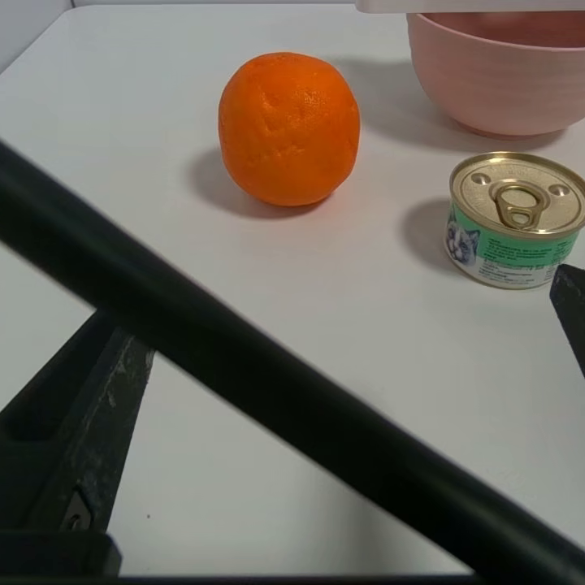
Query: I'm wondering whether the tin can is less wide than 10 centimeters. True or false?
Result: true
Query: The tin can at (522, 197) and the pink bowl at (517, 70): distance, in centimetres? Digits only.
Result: 8.4
